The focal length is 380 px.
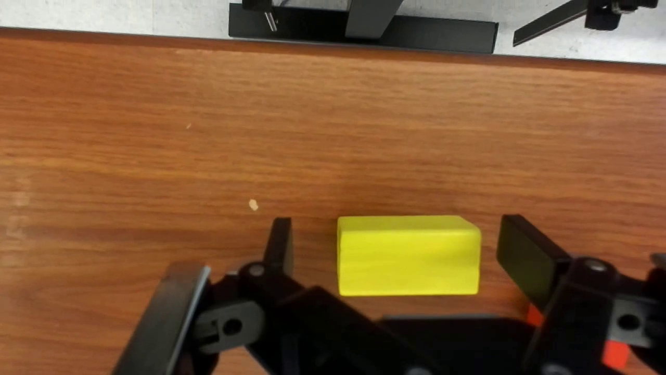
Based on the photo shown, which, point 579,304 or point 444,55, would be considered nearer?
point 579,304

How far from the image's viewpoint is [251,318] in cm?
11.3

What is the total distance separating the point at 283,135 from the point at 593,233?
166 mm

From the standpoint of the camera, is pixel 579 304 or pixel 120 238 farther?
pixel 120 238

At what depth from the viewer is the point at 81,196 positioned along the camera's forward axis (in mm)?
188

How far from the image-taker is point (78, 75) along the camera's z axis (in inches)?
7.05

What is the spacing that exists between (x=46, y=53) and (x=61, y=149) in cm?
4.4

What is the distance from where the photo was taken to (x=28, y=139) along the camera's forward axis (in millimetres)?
183

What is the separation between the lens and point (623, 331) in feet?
0.375

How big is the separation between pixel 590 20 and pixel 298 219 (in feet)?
0.900

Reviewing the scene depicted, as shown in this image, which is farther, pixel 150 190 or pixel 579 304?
pixel 150 190

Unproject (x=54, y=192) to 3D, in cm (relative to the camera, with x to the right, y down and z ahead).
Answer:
(-13.6, 0.2, 18.7)

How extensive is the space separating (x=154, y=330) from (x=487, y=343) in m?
0.077

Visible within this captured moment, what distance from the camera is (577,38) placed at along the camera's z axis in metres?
0.756

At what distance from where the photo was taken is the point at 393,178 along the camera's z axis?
0.622 feet

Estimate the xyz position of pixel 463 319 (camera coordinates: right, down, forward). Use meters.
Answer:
(0.033, 0.033, 0.095)

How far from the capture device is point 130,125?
0.183 metres

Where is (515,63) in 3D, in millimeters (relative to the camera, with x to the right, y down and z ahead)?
(88, -60, 184)

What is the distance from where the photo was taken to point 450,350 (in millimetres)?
85

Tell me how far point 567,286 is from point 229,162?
0.147 meters

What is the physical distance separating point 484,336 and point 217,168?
0.464ft
